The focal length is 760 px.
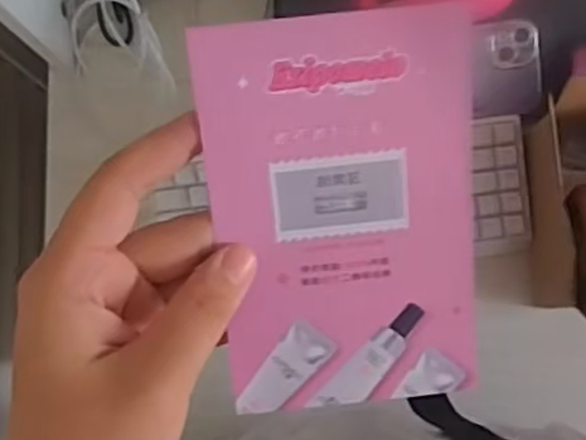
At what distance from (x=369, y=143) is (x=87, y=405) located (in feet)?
0.40

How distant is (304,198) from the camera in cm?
25.8

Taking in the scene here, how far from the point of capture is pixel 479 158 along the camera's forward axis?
0.62 meters

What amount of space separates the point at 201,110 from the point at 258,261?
2.24 inches

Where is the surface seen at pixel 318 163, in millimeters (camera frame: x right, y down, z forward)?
(8, -19, 254)

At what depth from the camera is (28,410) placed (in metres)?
0.23

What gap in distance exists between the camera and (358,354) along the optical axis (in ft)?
0.89

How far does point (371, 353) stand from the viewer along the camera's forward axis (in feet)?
0.89

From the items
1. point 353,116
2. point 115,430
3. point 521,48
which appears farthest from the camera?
point 521,48

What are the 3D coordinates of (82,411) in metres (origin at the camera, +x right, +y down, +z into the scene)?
(-0.062, 0.057, 0.226)

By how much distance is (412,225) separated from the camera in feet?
0.86

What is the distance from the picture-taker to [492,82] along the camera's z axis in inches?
24.18

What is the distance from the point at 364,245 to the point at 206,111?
72mm

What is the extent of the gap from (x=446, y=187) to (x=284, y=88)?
0.213 ft

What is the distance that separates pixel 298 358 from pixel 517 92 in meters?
0.42

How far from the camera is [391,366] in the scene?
0.899 ft

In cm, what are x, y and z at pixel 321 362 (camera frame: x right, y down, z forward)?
(1.0, 5.1, 27.3)

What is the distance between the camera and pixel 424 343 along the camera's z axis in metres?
0.27

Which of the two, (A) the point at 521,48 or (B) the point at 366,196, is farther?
(A) the point at 521,48

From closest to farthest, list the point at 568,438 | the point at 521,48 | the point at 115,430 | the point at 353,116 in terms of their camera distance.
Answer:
1. the point at 115,430
2. the point at 353,116
3. the point at 568,438
4. the point at 521,48

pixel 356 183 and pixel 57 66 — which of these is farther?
pixel 57 66

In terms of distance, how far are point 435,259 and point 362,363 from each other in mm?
46
